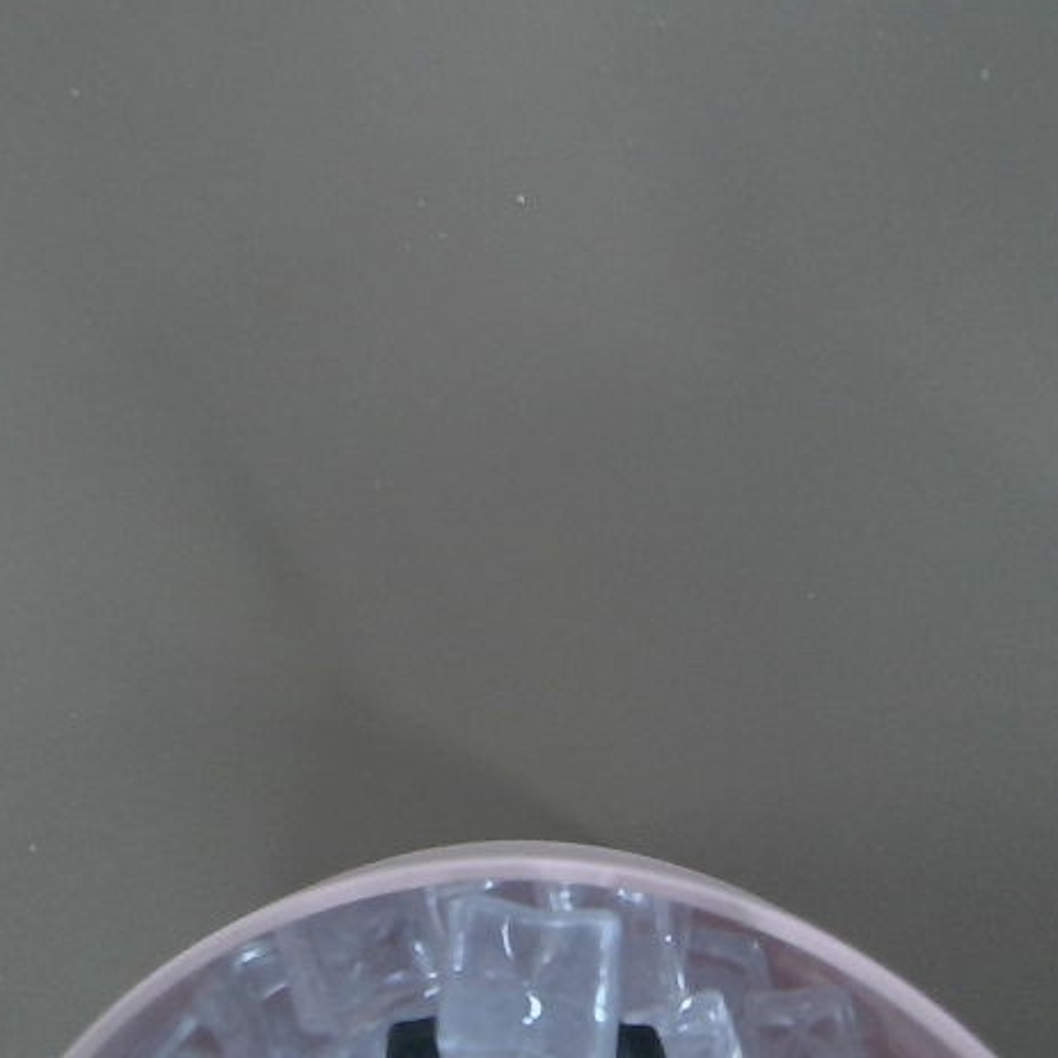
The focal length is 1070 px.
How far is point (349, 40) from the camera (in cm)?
26.5
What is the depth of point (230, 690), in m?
0.266
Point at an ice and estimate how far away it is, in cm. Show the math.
Pixel: (793, 1022)
Opposite edges: (745, 1022), (855, 1022)
Apparent span = 855 - 745 = 110 px
True span ≈ 1.9 cm
Depth = focal length × true span / apparent span = 1070 × 1.9 / 110 = 18.5 cm
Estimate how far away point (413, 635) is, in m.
0.262
